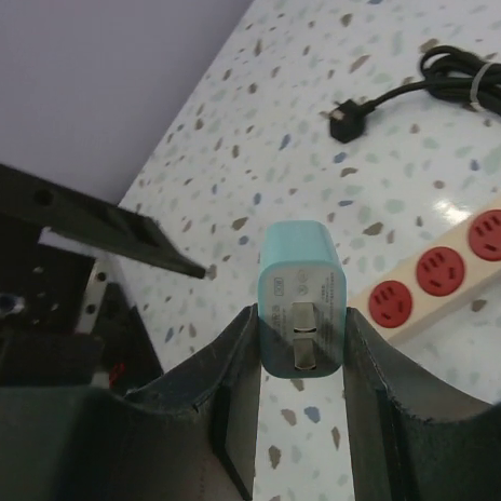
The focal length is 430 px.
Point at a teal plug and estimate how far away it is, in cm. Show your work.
Location: (299, 296)
Endpoints: (257, 299), (346, 299)
Apparent size = 346 − 257 = 89 px
Physical size ≈ 2.7 cm
Depth = focal length × physical size ÷ apparent size = 430 × 2.7 ÷ 89 = 13.0 cm
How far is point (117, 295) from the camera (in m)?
0.613
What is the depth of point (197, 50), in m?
0.673
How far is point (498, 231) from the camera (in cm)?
28.9
